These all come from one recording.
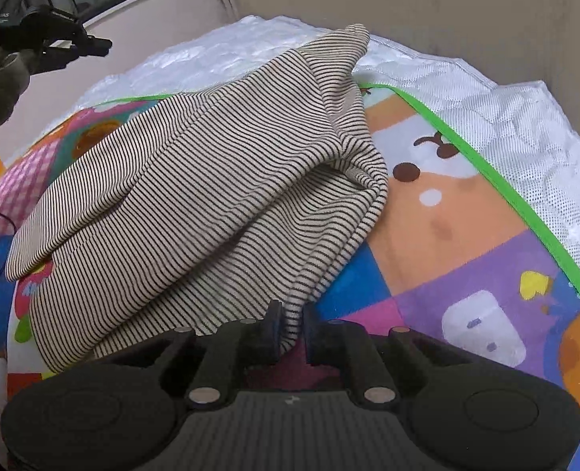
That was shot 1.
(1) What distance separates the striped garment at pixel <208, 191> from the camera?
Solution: The striped garment at pixel <208, 191> sits about 185 mm away.
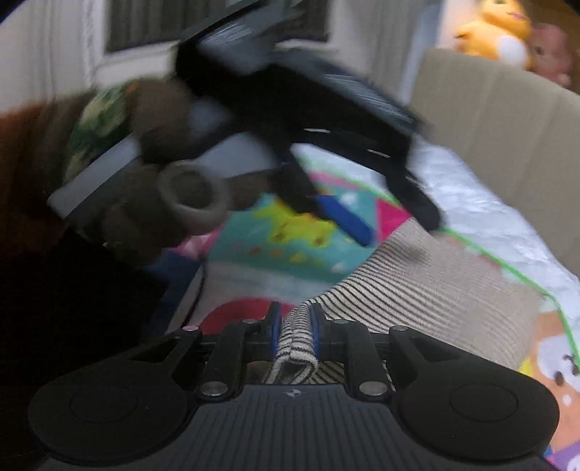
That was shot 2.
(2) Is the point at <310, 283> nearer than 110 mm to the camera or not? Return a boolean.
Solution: False
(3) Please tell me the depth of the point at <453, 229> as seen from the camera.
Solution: Approximately 335 mm.
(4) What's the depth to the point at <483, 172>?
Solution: 542 mm or so.
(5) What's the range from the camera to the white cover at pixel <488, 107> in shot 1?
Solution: I'd estimate 239 mm.
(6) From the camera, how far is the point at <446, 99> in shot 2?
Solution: Its depth is about 628 mm.
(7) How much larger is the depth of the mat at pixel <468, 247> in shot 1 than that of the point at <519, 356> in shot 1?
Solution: 47 mm farther.
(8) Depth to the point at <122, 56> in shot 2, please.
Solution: The depth is 1180 mm.
